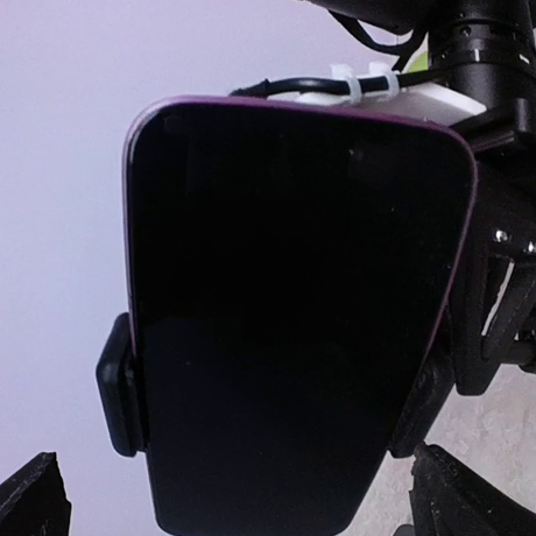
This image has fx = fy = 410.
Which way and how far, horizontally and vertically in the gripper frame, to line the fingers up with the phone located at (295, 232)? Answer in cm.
You'd move 1.0 centimetres to the right and 6.1 centimetres up.
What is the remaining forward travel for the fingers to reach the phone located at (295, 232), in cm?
0.9 centimetres or so.
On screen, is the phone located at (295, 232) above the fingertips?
Yes.
